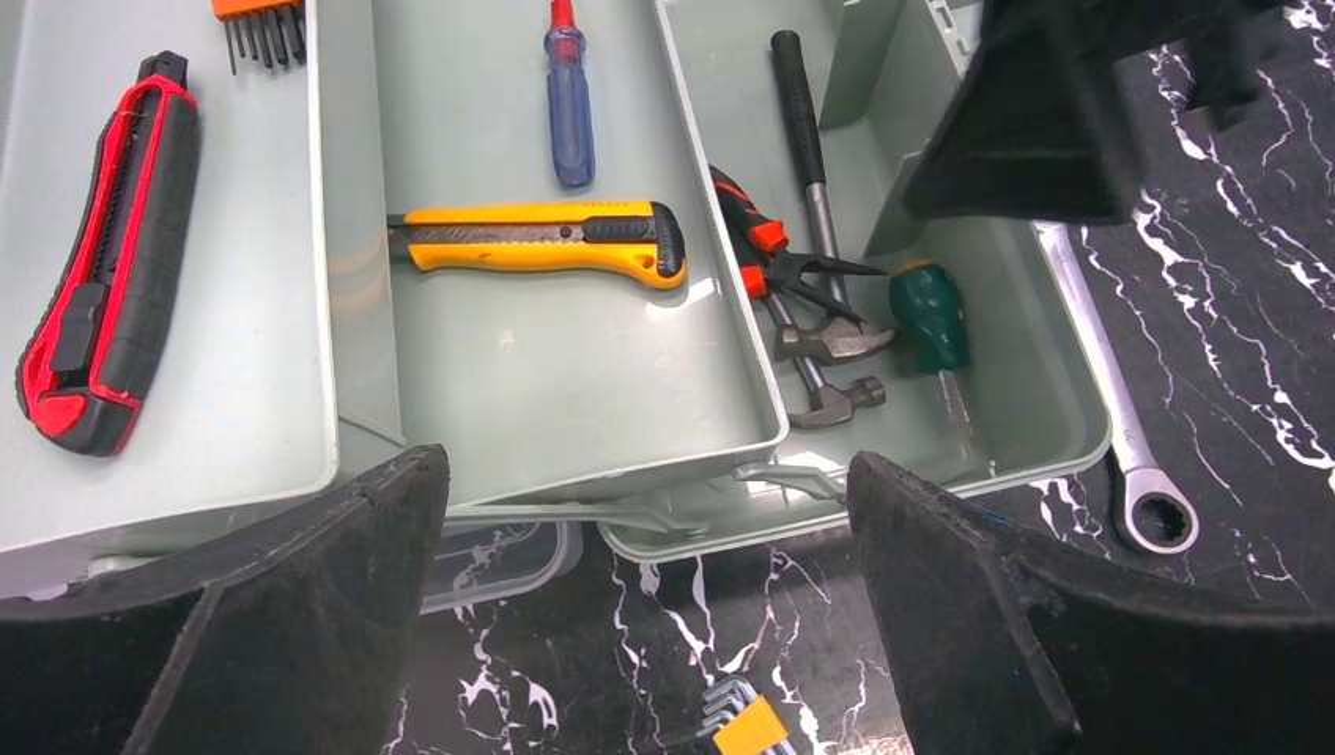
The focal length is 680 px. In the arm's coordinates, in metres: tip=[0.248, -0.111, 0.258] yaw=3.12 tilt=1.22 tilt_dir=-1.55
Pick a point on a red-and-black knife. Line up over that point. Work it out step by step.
Red-and-black knife: at (99, 338)
Where the gripper would land: (687, 542)
Error right in the image ≈ -0.189 m
Error up in the image ≈ 0.055 m
Image right, in the arm's axes = (cos(yaw), sin(yaw)) = (cos(3.12), sin(3.12)) = (-1.000, 0.022)
Image up, in the arm's axes = (-sin(yaw), cos(yaw)) = (-0.022, -1.000)
Move = error right * image right + error up * image up = -0.189 * (-1.000, 0.022) + 0.055 * (-0.022, -1.000) = (0.188, -0.059) m
New position = tip + move = (0.248, -0.111) + (0.188, -0.059) = (0.436, -0.170) m
Distance to move = sqrt(0.188^2 + (-0.059)^2) = 0.197 m
Already lined up (within 0.02 m)? 0.197 >= 0.02, so no
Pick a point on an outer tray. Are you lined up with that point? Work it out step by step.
Outer tray: at (586, 381)
Where the gripper would land: (687, 542)
Error right in the image ≈ -0.039 m
Error up in the image ≈ 0.062 m
Image right, in the arm's axes = (cos(yaw), sin(yaw)) = (cos(3.12), sin(3.12)) = (-1.000, 0.022)
Image up, in the arm's axes = (-sin(yaw), cos(yaw)) = (-0.022, -1.000)
Move = error right * image right + error up * image up = -0.039 * (-1.000, 0.022) + 0.062 * (-0.022, -1.000) = (0.038, -0.063) m
New position = tip + move = (0.248, -0.111) + (0.038, -0.063) = (0.286, -0.174) m
Distance to move = sqrt(0.038^2 + (-0.063)^2) = 0.074 m
Lined up (within 0.02 m)? 0.074 >= 0.02, so no
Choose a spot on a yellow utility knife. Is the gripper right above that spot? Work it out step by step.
Yellow utility knife: at (619, 236)
Where the gripper would land: (687, 542)
Error right in the image ≈ -0.024 m
Error up in the image ≈ 0.119 m
Image right, in the arm's axes = (cos(yaw), sin(yaw)) = (cos(3.12), sin(3.12)) = (-1.000, 0.022)
Image up, in the arm's axes = (-sin(yaw), cos(yaw)) = (-0.022, -1.000)
Move = error right * image right + error up * image up = -0.024 * (-1.000, 0.022) + 0.119 * (-0.022, -1.000) = (0.021, -0.120) m
New position = tip + move = (0.248, -0.111) + (0.021, -0.120) = (0.269, -0.231) m
Distance to move = sqrt(0.021^2 + (-0.120)^2) = 0.122 m
Lined up (within 0.02 m)? 0.122 >= 0.02, so no
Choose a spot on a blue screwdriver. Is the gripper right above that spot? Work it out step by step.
Blue screwdriver: at (562, 43)
Where the gripper would land: (687, 542)
Error right in the image ≈ -0.054 m
Error up in the image ≈ 0.227 m
Image right, in the arm's axes = (cos(yaw), sin(yaw)) = (cos(3.12), sin(3.12)) = (-1.000, 0.022)
Image up, in the arm's axes = (-sin(yaw), cos(yaw)) = (-0.022, -1.000)
Move = error right * image right + error up * image up = -0.054 * (-1.000, 0.022) + 0.227 * (-0.022, -1.000) = (0.049, -0.228) m
New position = tip + move = (0.248, -0.111) + (0.049, -0.228) = (0.297, -0.339) m
Distance to move = sqrt(0.049^2 + (-0.228)^2) = 0.233 m
Lined up (within 0.02 m)? 0.233 >= 0.02, so no
